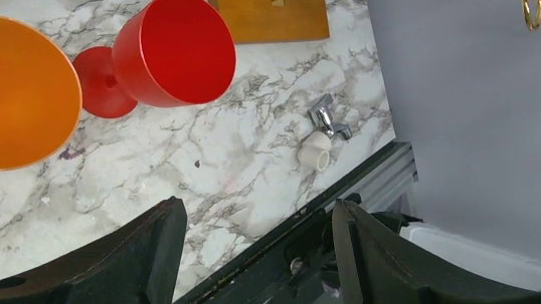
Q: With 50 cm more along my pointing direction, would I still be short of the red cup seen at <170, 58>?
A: No.
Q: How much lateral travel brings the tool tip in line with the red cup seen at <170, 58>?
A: Close to 8.3 cm to the left.
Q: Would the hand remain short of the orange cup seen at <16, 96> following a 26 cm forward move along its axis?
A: No.
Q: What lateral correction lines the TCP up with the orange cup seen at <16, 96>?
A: It comes to 18.2 cm to the left.
